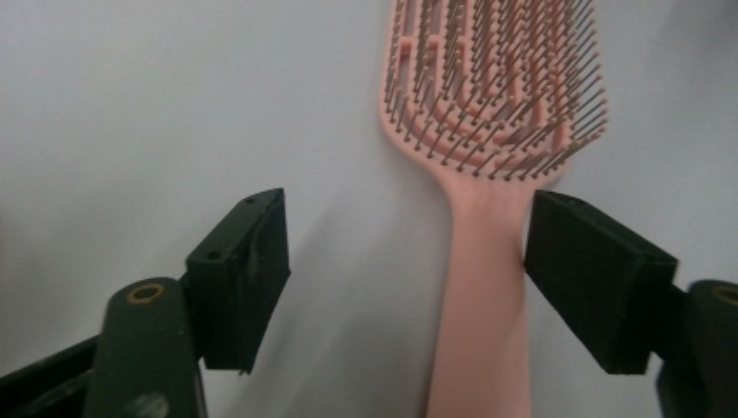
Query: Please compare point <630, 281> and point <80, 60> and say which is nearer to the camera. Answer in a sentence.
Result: Pretty sure it's point <630, 281>.
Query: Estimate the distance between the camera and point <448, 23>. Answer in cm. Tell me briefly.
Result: Maybe 14 centimeters.
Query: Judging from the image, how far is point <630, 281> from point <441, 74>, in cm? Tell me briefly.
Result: About 9 centimeters apart.
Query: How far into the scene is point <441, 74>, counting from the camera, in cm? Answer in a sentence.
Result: The depth is 13 centimeters.
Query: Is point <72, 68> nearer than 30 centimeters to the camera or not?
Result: Yes
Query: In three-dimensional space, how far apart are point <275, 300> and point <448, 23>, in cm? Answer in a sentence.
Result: That's roughly 12 centimeters.
